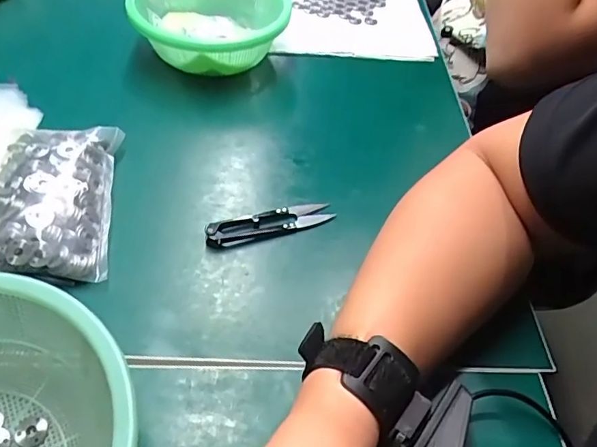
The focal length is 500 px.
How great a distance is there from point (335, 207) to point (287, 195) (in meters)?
0.041

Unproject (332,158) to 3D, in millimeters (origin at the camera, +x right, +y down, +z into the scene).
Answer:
(32, -61, 474)

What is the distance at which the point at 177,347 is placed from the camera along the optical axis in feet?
1.071

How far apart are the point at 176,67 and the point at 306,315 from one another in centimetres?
31.5

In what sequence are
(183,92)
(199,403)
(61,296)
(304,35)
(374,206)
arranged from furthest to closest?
(304,35)
(183,92)
(374,206)
(199,403)
(61,296)

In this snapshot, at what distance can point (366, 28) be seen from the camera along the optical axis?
0.646 metres

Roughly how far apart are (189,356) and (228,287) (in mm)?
57

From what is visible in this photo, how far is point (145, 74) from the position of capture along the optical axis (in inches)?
20.25

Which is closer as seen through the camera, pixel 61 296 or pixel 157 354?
pixel 61 296

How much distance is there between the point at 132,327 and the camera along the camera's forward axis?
0.331 meters

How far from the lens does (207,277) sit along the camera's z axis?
1.194 feet

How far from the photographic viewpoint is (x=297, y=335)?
339 mm

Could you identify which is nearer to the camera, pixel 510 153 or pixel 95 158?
pixel 510 153

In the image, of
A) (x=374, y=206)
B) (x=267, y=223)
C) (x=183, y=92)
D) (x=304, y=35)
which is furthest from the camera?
(x=304, y=35)

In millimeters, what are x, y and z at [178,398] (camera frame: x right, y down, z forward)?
(-72, 106, 303)

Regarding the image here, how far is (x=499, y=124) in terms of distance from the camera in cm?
34.4

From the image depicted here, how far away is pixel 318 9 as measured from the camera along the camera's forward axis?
0.644 meters

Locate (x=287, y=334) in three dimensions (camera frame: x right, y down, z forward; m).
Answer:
(-0.007, 0.075, 0.339)

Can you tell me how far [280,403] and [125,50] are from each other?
0.396m

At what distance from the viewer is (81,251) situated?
35.3 cm

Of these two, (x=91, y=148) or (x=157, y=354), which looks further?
(x=91, y=148)

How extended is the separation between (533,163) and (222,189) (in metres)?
0.241

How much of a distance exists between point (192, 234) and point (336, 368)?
0.182 metres
